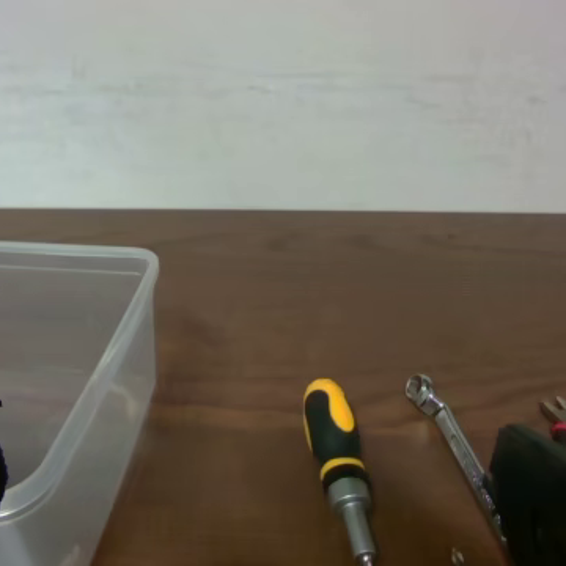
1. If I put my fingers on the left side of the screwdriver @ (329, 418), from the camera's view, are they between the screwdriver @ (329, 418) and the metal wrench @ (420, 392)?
No
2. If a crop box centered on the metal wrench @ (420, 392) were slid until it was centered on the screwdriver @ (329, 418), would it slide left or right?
Left
